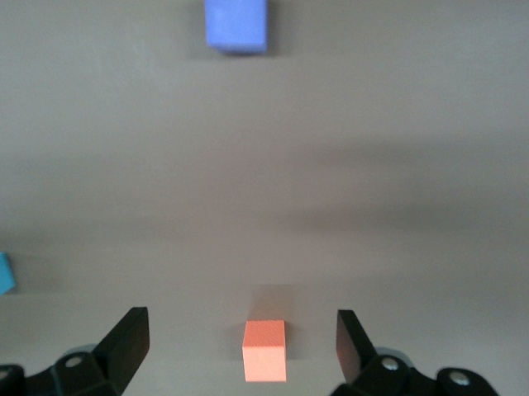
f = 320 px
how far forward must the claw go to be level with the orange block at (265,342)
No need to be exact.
The orange block at (265,342): 11 inches.

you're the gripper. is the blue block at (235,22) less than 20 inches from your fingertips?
Yes

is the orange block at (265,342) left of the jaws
No

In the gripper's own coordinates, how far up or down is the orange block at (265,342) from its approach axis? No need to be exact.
It's 7 inches down.

